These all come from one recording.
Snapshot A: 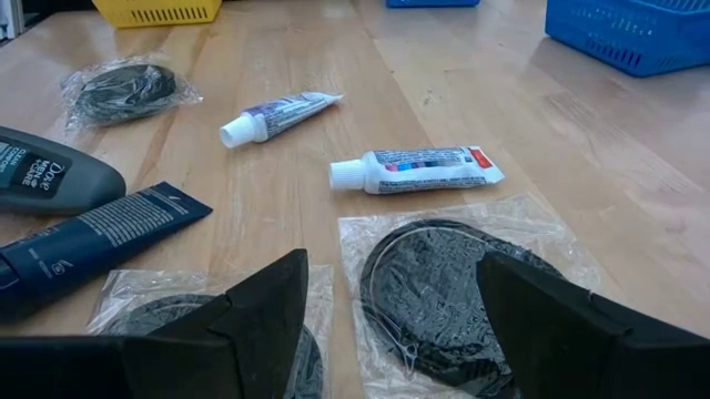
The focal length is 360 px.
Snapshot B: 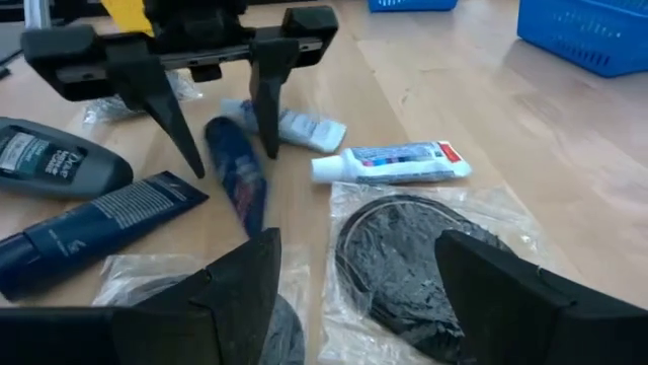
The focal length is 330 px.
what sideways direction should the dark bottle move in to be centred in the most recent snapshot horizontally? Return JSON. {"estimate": "right"}
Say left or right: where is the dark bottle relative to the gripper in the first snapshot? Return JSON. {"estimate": "left"}
